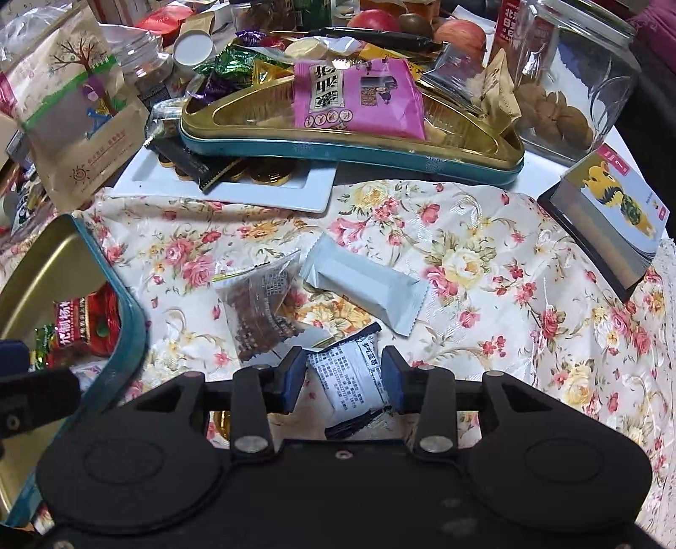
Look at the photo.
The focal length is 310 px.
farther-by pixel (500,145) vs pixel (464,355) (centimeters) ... 3.7
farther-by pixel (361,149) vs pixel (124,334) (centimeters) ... 4.9
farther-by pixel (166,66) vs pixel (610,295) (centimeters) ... 7.5
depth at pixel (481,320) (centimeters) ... 19.2
